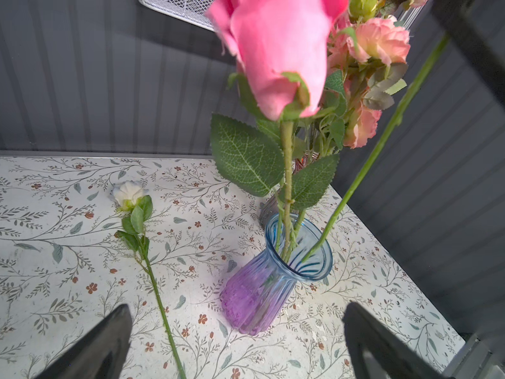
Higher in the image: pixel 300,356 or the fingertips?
The fingertips
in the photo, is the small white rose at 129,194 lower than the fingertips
Nope
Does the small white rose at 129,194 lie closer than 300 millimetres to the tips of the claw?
Nope
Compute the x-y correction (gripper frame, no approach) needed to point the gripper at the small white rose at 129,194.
Left by 227 millimetres, down by 124 millimetres
